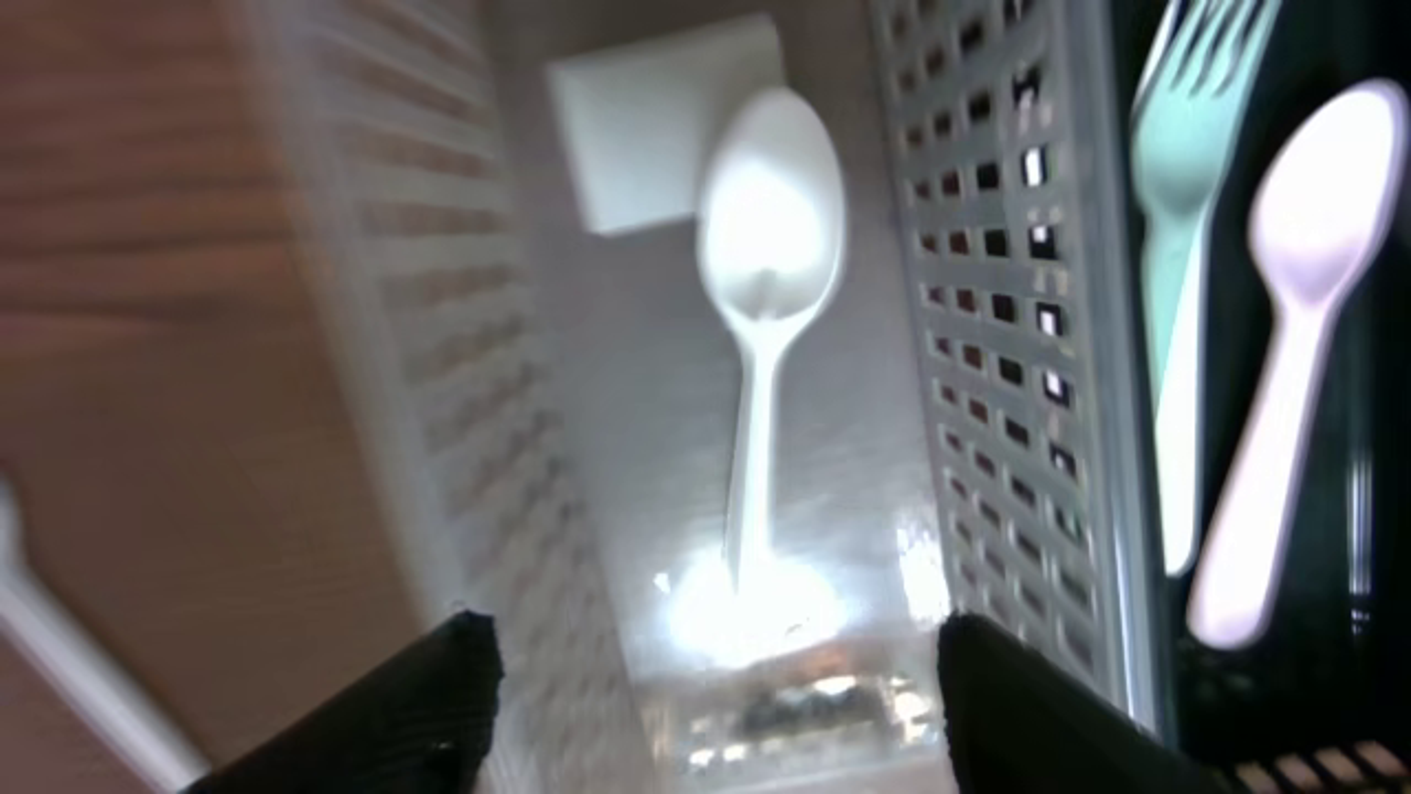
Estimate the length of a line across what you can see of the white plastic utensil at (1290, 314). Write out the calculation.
True span: about 16.1 cm
Endpoints: (1193, 633), (1361, 85)
Span in the image = sqrt((1361 - 1193)^2 + (633 - 85)^2) = 573 px
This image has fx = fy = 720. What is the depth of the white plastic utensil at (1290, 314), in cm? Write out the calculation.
Distance = focal length * true span / span in the image = 720 * 16.1 / 573 = 20.2 cm
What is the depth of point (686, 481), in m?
0.218
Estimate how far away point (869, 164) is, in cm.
19.8
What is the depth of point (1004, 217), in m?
0.143
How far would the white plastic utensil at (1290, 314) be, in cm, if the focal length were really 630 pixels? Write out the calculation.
Distance = focal length * true span / span in the image = 630 * 16.1 / 573 = 17.7 cm
